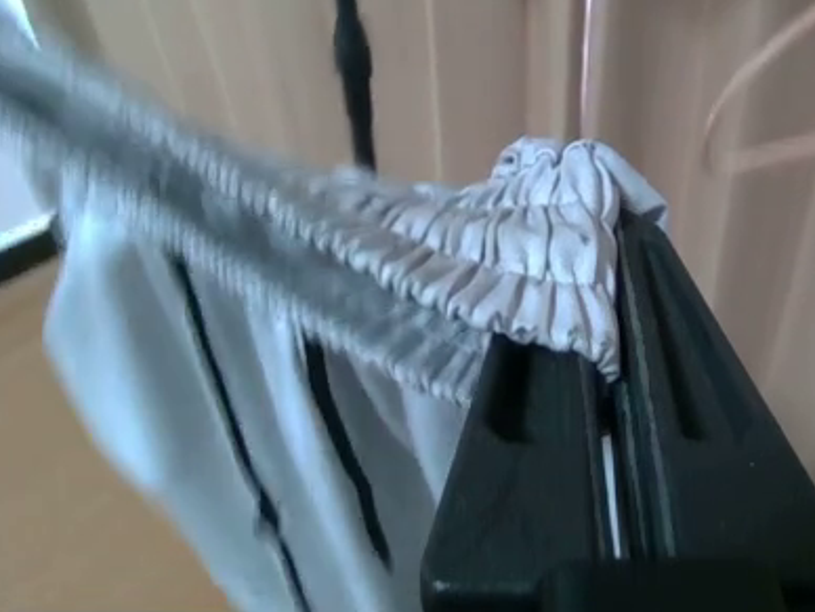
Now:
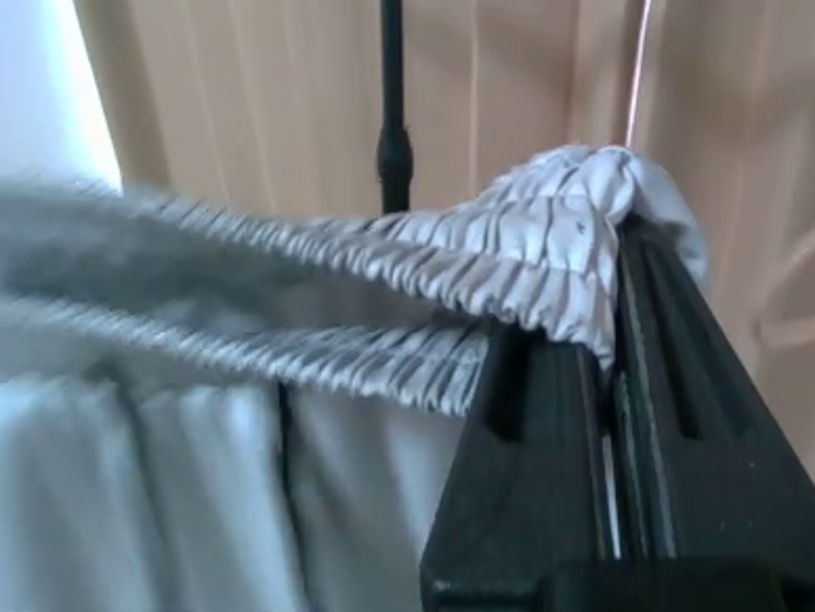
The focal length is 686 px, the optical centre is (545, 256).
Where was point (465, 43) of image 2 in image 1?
out of view
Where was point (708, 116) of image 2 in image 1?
out of view
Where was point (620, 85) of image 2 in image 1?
out of view
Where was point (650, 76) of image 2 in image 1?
out of view
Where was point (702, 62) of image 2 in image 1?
out of view
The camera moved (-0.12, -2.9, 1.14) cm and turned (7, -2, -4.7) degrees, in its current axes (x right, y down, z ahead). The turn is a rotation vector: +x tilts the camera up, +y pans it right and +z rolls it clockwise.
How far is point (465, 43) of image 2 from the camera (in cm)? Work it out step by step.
In image 1: out of view, so can't triangulate
Depth by eye: about 76.9 cm
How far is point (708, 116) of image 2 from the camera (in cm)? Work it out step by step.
In image 1: out of view, so can't triangulate
Depth by eye: about 68.2 cm
